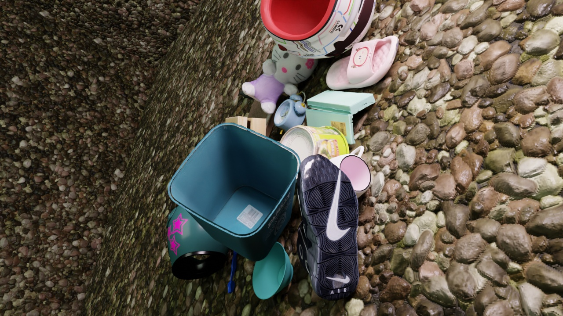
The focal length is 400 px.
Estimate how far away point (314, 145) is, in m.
0.809
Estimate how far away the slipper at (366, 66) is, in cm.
91.0
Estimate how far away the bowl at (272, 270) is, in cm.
86.8
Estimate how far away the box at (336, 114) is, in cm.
92.4
